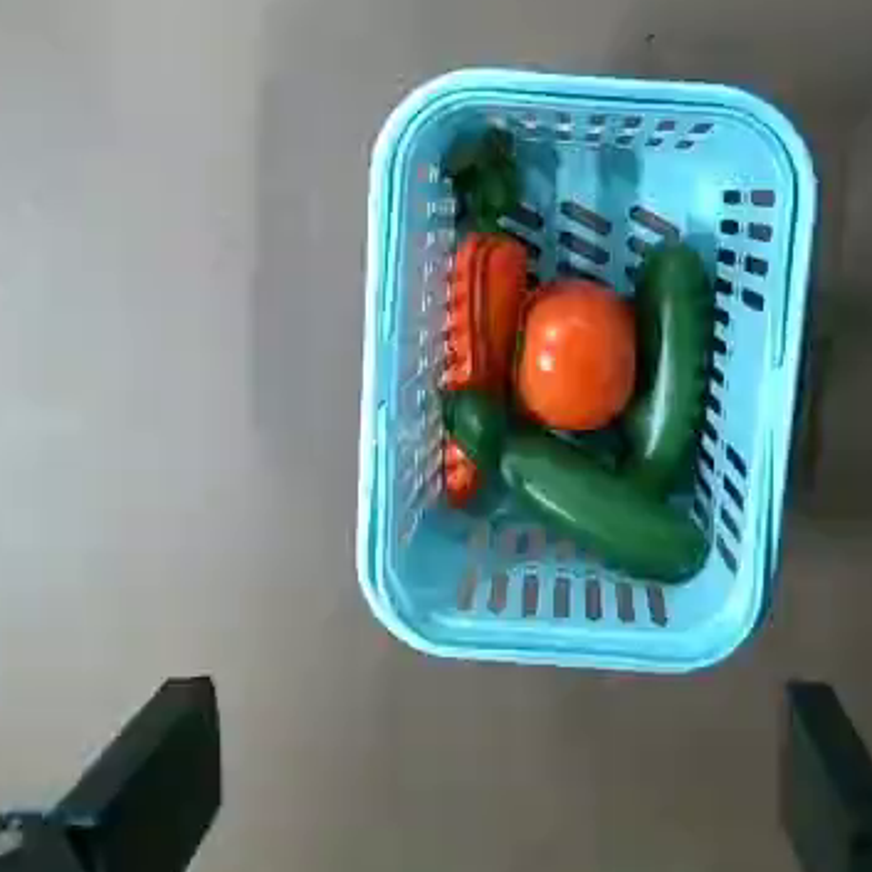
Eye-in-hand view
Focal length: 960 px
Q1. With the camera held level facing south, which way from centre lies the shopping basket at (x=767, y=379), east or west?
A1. west

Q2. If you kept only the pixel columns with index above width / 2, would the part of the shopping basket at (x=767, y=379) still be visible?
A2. yes

